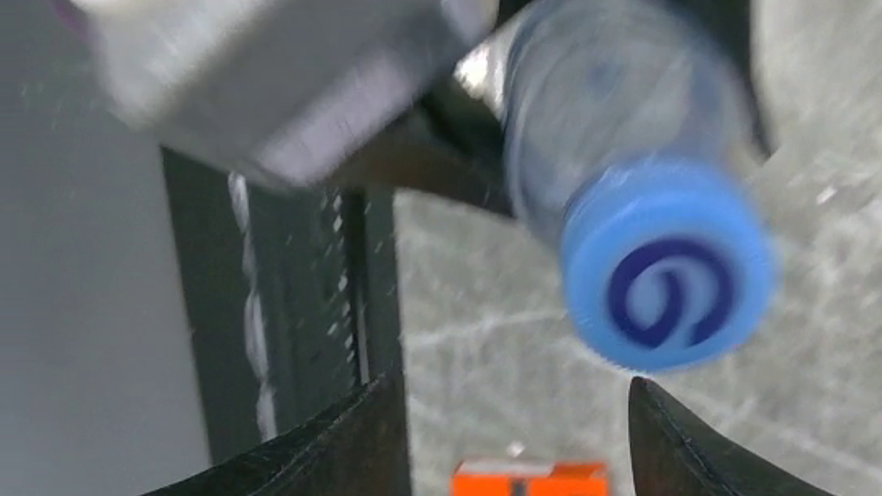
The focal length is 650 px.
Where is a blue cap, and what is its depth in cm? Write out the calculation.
Position in the image: (670, 277)
Endpoints: (563, 283), (769, 242)
Apparent size = sqrt((769 - 563)^2 + (283 - 242)^2) = 210 px
Actual size ≈ 2.9 cm
Distance = focal length * actual size / apparent size = 650 * 2.9 / 210 = 9.0 cm
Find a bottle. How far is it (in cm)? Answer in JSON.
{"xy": [625, 105], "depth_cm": 12.3}
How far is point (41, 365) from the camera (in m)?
0.463
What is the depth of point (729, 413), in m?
0.399
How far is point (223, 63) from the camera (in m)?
0.066
